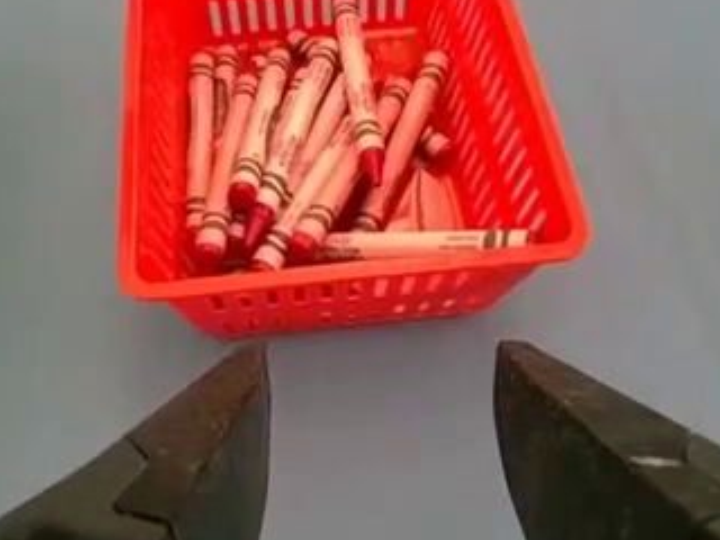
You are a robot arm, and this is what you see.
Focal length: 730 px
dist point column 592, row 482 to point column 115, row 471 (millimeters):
48
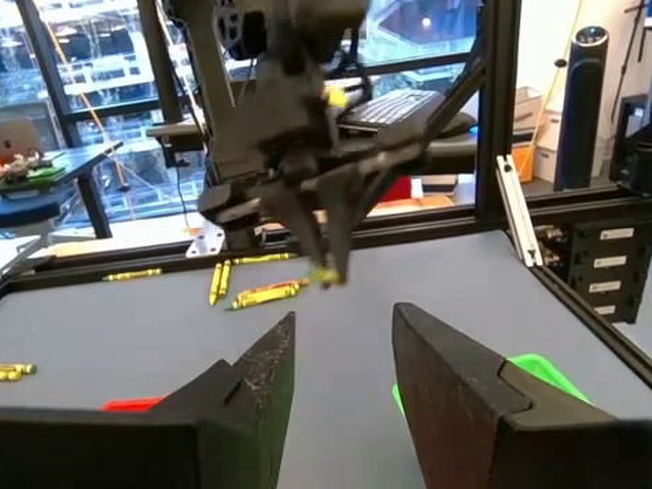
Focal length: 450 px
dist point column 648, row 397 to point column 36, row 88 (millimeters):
3662
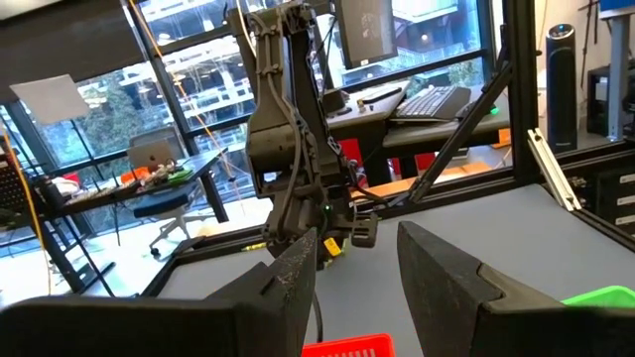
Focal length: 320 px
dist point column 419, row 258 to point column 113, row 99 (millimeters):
3823
